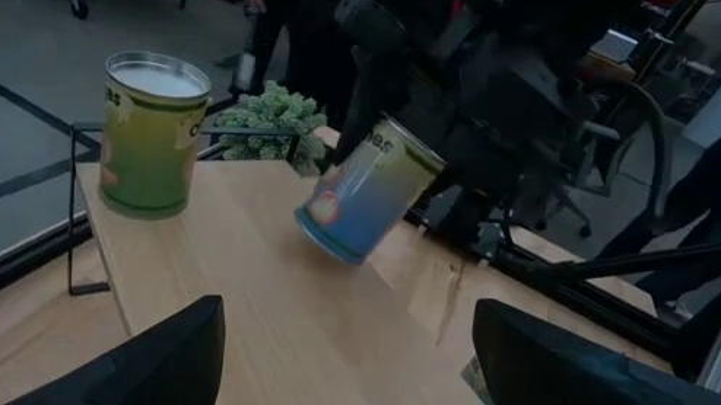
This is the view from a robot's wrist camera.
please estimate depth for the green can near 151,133 Seen from the camera, the green can near 151,133 lies at a depth of 0.311 m.
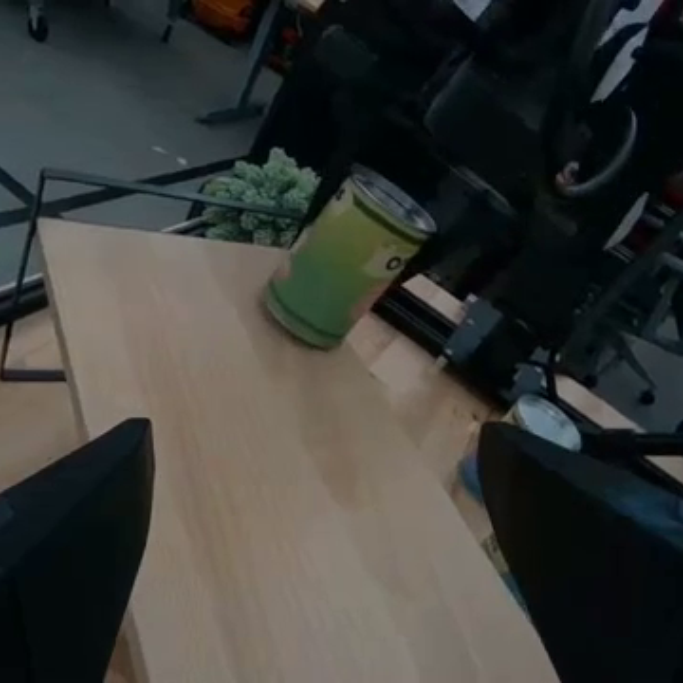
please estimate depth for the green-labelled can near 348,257 Seen from the camera, the green-labelled can near 348,257 lies at a depth of 0.376 m.
